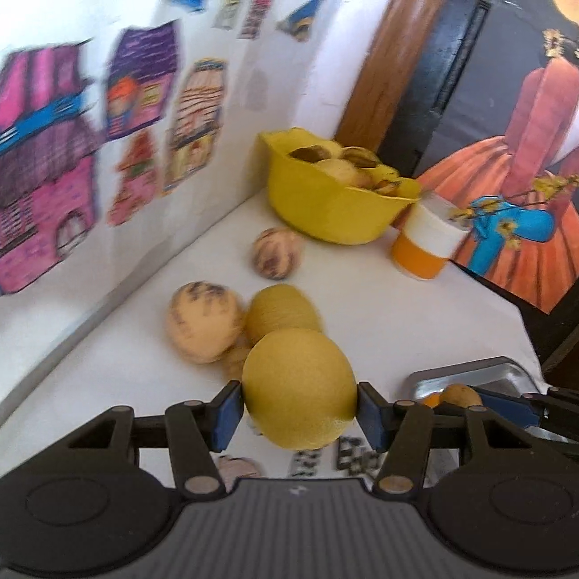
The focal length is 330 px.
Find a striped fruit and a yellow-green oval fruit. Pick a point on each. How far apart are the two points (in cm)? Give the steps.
Striped fruit: pixel (204, 322), depth: about 19.9 cm
Yellow-green oval fruit: pixel (282, 308), depth: about 21.9 cm
Offset in the image plane: about 4.8 cm
Depth offset = 21.9 - 19.9 = 2.0 cm
Straight-line distance = sqrt(offset in the image plane^2 + depth offset^2) = sqrt(4.8^2 + 2.0^2) = 5.2 cm
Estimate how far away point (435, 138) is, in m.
0.61
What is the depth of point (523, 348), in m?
0.41
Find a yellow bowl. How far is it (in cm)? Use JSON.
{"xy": [332, 209], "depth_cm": 35.2}
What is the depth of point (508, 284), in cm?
77.4
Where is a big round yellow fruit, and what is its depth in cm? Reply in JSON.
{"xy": [299, 389], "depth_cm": 12.7}
